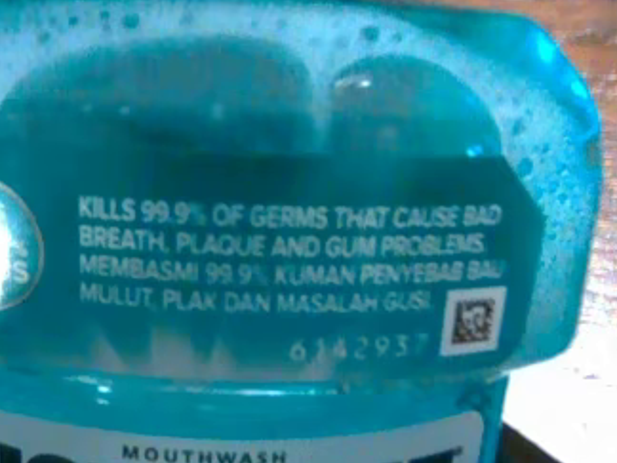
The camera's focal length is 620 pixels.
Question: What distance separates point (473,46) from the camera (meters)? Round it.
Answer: 0.06

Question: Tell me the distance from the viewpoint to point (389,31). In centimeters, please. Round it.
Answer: 5

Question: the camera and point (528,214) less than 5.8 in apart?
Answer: Yes

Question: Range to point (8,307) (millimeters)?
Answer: 51

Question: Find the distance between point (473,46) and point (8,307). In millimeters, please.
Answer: 46

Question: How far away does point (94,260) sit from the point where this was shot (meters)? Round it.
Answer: 0.05

